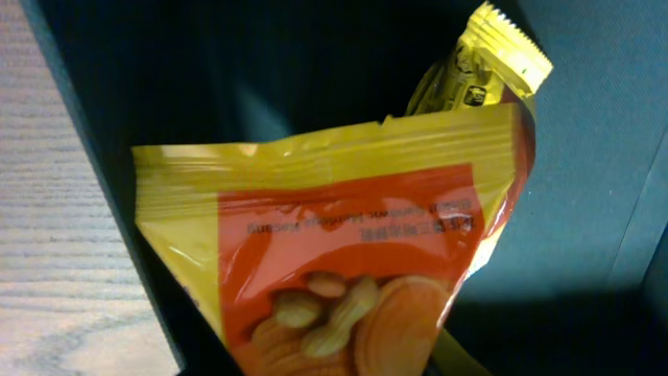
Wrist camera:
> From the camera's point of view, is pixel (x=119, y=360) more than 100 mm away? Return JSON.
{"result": true}
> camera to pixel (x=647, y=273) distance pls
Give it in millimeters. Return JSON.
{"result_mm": 172}
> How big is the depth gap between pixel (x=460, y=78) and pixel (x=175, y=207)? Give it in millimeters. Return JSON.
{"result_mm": 43}
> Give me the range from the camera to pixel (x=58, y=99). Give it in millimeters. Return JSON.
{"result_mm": 118}
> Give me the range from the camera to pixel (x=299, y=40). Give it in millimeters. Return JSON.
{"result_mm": 113}
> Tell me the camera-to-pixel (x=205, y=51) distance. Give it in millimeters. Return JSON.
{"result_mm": 113}
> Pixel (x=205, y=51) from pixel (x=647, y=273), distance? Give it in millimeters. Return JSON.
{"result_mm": 229}
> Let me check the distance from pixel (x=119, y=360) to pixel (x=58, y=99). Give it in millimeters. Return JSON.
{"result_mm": 139}
